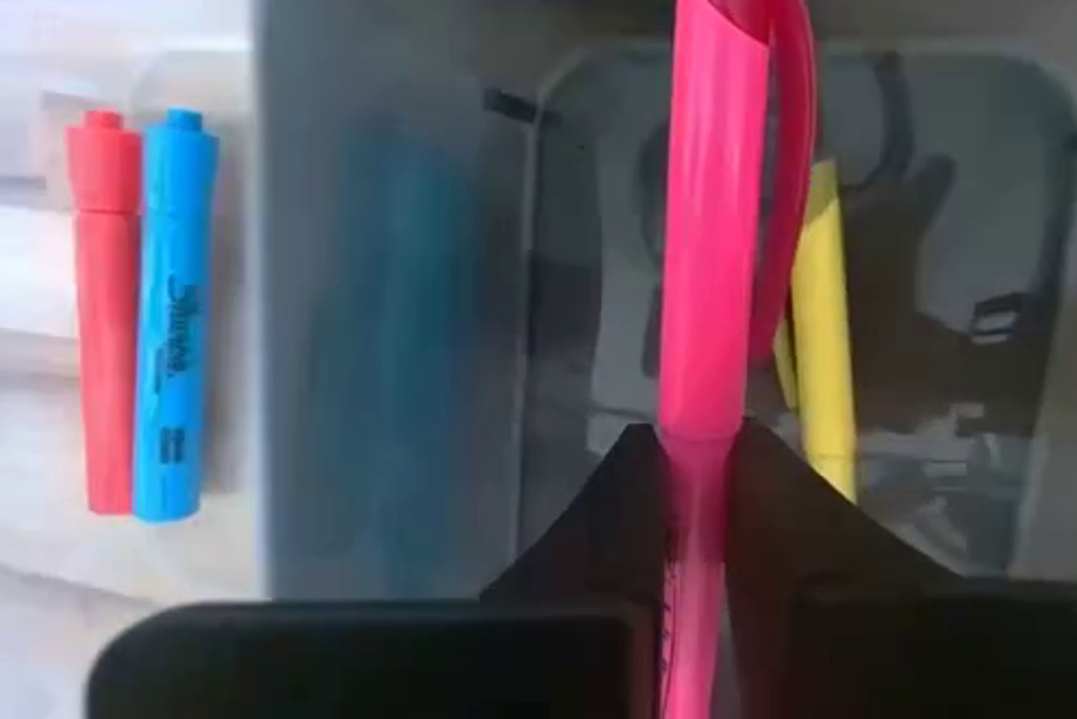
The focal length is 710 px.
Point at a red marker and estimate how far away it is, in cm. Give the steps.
Position in the image: (105, 146)
Edge pixels: (104, 111), (104, 513)
Apparent span = 513 − 111 = 402 px
Physical span ≈ 12.3 cm
Distance from the camera = focal length × physical span ÷ apparent span = 710 × 12.3 ÷ 402 = 21.7 cm
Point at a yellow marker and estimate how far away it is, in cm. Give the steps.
Position in the image: (819, 263)
Edge pixels: (792, 333), (847, 330)
Apparent span = √((847 − 792)² + (333 − 330)²) = 55 px
Physical span ≈ 1.2 cm
Distance from the camera = focal length × physical span ÷ apparent span = 710 × 1.2 ÷ 55 = 15.5 cm
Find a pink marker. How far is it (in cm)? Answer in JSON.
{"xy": [741, 9], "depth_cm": 8.5}
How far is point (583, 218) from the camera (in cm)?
18.4
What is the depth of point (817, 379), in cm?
16.4
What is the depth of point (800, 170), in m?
0.110
